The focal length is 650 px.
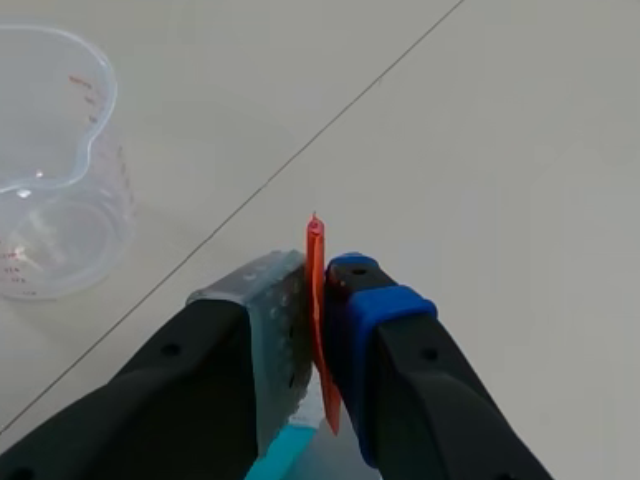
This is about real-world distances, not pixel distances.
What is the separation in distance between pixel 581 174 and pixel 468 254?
9.1 cm

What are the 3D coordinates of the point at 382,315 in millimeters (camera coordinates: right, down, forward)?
(10, 12, 99)

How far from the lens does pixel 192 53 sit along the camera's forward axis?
0.394 m

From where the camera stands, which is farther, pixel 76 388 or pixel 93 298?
pixel 93 298

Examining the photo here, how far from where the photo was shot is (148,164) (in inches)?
13.69

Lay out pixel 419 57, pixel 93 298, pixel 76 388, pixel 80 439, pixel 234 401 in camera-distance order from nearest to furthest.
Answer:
pixel 80 439, pixel 234 401, pixel 76 388, pixel 93 298, pixel 419 57

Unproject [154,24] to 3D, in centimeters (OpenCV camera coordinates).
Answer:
(-9.9, -13.1, 40.6)

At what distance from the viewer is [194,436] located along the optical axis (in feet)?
0.285

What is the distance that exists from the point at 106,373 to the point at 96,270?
0.156 feet

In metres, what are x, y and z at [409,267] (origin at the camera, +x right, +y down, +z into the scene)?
(0.045, 0.014, 0.319)

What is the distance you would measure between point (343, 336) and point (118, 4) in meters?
0.369

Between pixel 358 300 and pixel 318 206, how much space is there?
23.4 centimetres

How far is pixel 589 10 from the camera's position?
438 millimetres

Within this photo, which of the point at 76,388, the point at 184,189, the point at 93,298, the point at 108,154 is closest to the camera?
the point at 108,154

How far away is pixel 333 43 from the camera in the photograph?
40.4cm

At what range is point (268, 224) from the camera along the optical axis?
0.329 m

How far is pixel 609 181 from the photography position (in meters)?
0.354

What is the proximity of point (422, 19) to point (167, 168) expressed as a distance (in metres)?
0.195

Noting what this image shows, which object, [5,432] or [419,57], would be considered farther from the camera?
[419,57]

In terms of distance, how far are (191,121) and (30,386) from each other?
160 millimetres

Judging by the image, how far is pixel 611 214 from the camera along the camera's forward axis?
0.342 meters

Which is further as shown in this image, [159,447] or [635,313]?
[635,313]

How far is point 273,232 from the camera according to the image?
327 mm
